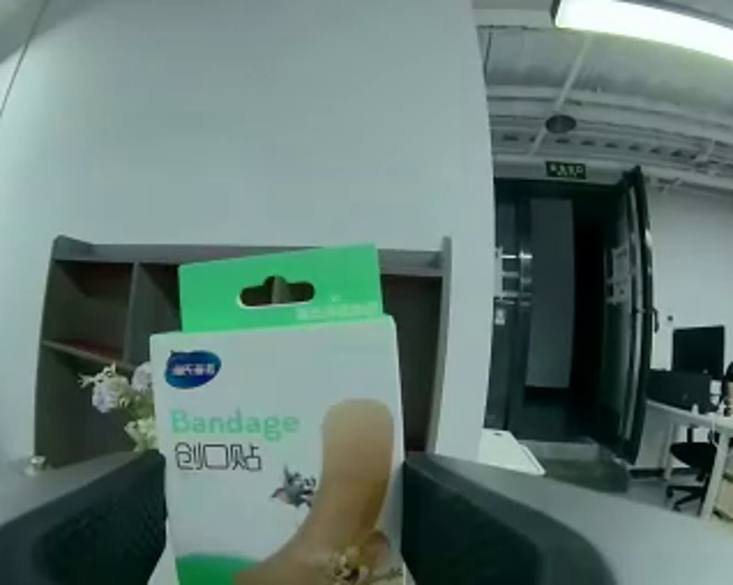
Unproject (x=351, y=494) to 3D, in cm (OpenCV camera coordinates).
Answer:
(-0.2, 5.3, 8.4)

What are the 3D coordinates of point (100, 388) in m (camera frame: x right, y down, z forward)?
(-0.361, 0.138, 0.380)

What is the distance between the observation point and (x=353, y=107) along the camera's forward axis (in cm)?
67.2

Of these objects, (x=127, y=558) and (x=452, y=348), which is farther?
(x=452, y=348)

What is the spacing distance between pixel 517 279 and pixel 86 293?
319.5 centimetres

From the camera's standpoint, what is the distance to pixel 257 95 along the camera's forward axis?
709mm

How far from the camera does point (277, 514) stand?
81 mm

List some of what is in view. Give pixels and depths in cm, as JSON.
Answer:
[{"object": "bandage box", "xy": [282, 468], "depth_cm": 8.2}]

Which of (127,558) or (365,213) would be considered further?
(365,213)

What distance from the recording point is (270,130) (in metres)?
0.692

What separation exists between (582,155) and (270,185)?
2888mm

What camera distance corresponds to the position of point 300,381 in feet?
0.279

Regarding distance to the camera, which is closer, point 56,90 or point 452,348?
point 452,348

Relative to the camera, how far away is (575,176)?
251.1cm

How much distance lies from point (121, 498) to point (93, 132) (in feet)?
3.911

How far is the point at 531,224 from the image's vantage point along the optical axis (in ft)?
10.637

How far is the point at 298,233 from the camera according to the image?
658 millimetres

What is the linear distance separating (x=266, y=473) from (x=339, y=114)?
725 millimetres
